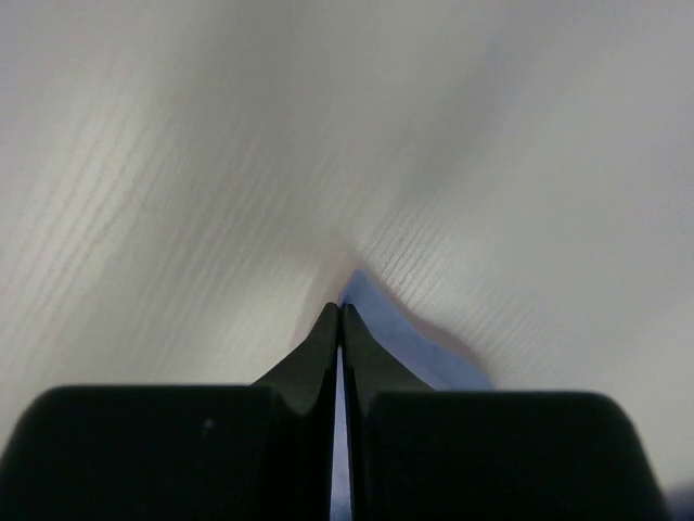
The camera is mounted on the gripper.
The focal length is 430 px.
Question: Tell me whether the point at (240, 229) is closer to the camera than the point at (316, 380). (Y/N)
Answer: N

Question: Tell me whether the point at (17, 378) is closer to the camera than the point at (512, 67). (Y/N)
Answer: N

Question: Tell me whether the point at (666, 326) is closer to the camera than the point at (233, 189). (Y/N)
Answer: N

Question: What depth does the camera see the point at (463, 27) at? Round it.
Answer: Approx. 0.14 metres

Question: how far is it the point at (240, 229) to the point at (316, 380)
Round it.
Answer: Approx. 0.09 metres

